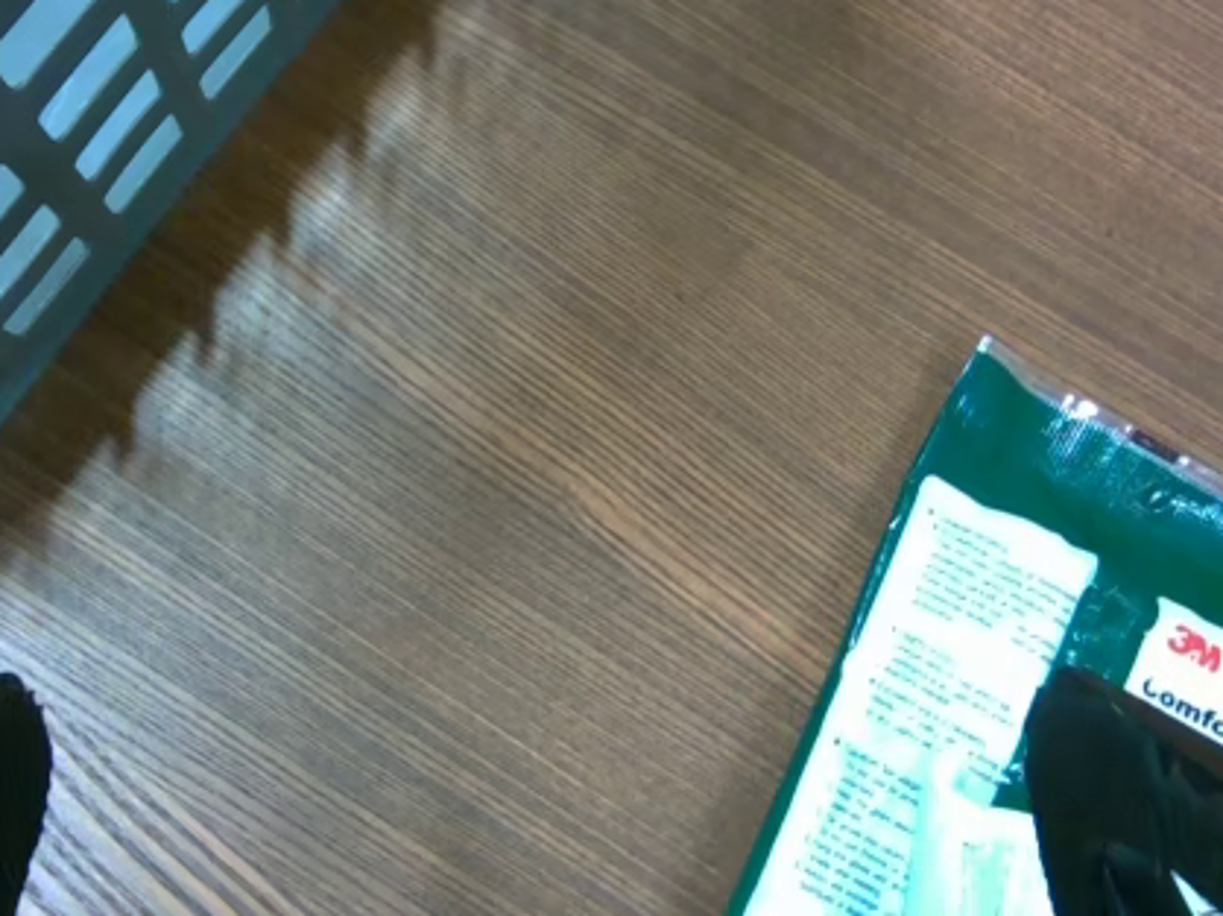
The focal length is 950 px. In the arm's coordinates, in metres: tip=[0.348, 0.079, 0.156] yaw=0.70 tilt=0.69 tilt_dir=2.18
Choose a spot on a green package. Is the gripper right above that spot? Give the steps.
Green package: at (1078, 551)
Going straight down, the gripper lands at: (496, 653)
Offset right in the image ≈ 0.162 m
Offset up in the image ≈ 0.028 m
Image right, in the arm's axes = (cos(yaw), sin(yaw)) = (cos(0.70), sin(0.70)) = (0.765, 0.644)
Image up, in the arm's axes = (-sin(yaw), cos(yaw)) = (-0.644, 0.765)
Move = offset right × image right + offset up × image up = 0.162 × (0.765, 0.644) + 0.028 × (-0.644, 0.765) = (0.106, 0.126) m
New position = tip + move = (0.348, 0.079) + (0.106, 0.126) = (0.454, 0.205) m
Distance to move = √(0.106² + 0.126²) = 0.165 m
Lined up (within 0.02 m)? 0.165 ≥ 0.02, so no
